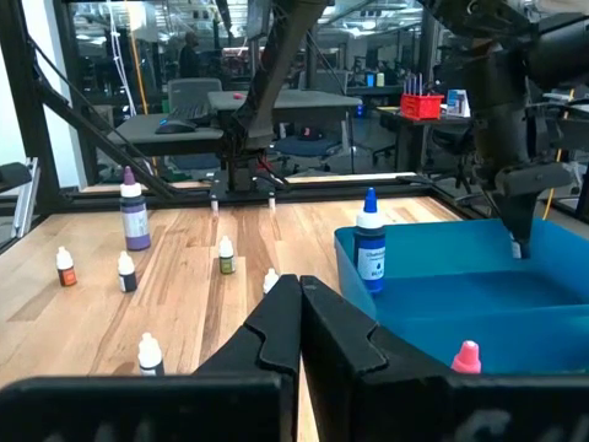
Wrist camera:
Point x=457, y=103 is it farther from camera than point x=46, y=106?
Yes

Give the 3D distance separating point x=327, y=265 and point x=138, y=101. Roughly is fine.
About 3.4 meters

Point x=69, y=140 and point x=46, y=106: distance? Roughly is fine.
About 2.6 meters

distance from camera to point x=138, y=101? Roughly is fine.
About 3.4 meters

